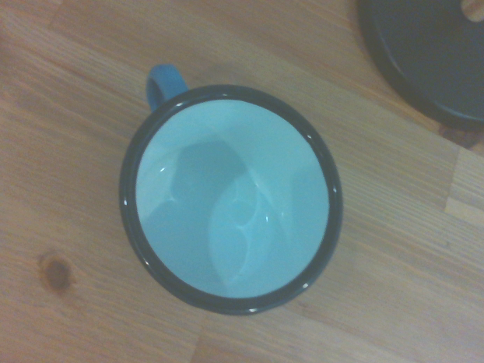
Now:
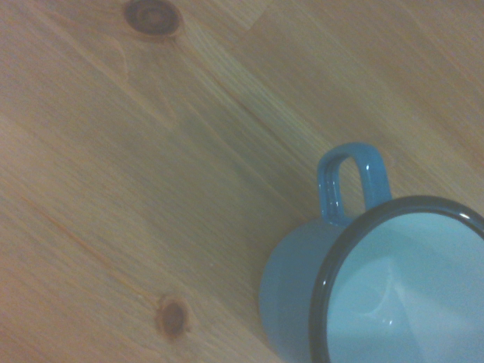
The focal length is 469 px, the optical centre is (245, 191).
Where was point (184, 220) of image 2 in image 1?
[43, 186]
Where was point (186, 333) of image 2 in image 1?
[73, 285]
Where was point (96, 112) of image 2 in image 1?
out of view
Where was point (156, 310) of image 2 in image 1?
[39, 271]
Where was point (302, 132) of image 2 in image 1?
[138, 80]
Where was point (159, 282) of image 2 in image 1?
[35, 246]
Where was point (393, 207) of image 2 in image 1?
[176, 104]
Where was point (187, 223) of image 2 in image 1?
[47, 189]
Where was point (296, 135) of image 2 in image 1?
[133, 85]
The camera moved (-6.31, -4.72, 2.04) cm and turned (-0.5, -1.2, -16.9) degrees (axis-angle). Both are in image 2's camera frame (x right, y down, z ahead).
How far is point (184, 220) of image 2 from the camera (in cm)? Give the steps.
In image 1: (43, 186)
Lens distortion: small
Without the rotation = (43, 186) rotated by (0.5, 1.2, 16.9) degrees = (65, 125)
Parallax in x = 65 − 184 = -119 px
Pixels from centre = 65 − 245 = -180 px
Depth = (focal length × move right − pixels from centre × move ahead) / parallax = (469 × (-6.31) − (-180) × 2.04) / (-119) = (-2959.39 − (-367.2)) / (-119) = -2592.19 / (-119) = 21.8 cm
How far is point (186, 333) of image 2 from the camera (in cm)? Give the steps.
In image 1: (73, 285)
Lens distortion: small
Without the rotation = (73, 285) rotated by (0.5, 1.2, 16.9) degrees = (65, 228)
Parallax in x = 65 − 186 = -121 px
Pixels from centre = 65 − 245 = -180 px
Depth = (focal length × move right − pixels from centre × move ahead) / parallax = (469 × (-6.31) − (-180) × 2.04) / (-121) = (-2959.39 − (-367.2)) / (-121) = -2592.19 / (-121) = 21.4 cm
